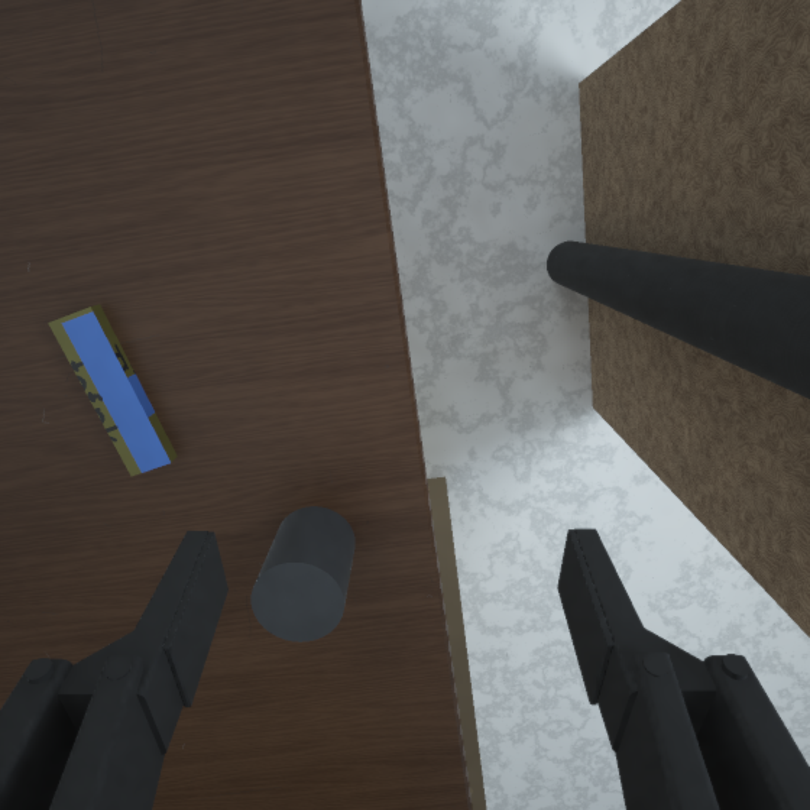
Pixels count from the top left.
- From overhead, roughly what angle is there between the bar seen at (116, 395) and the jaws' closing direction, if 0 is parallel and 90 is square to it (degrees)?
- 71 degrees
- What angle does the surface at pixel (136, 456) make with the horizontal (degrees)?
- 0 degrees
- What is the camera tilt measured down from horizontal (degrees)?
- 72 degrees
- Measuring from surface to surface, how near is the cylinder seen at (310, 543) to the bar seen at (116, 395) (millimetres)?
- 69 mm
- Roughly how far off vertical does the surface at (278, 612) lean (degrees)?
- 90 degrees
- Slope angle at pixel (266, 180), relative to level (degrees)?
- 0 degrees
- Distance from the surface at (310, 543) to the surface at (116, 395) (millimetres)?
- 128 mm
